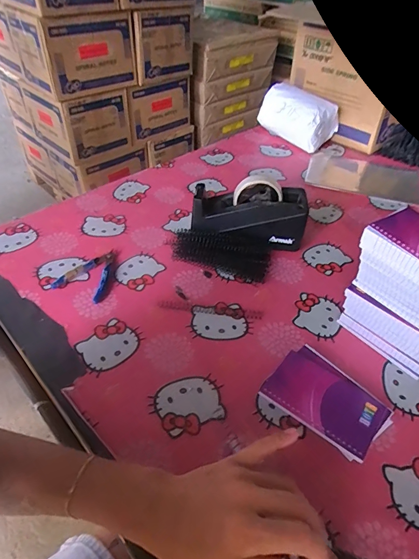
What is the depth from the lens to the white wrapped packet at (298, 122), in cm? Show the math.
Edges: (264, 96), (336, 132)
Actual span parallel to the image plane ≈ 21.4 cm
Span in the image = sqrt((336 - 264)^2 + (132 - 96)^2) = 80 px
Focal length ≈ 370 px
Distance = focal length * actual span / span in the image = 370 * 21.4 / 80 = 99.0 cm
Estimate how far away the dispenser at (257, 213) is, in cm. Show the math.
Edges: (193, 195), (307, 222)
Actual span parallel to the image plane ≈ 20.6 cm
Span in the image = sqrt((307 - 193)^2 + (222 - 195)^2) = 117 px
Distance = focal length * actual span / span in the image = 370 * 20.6 / 117 = 65.1 cm
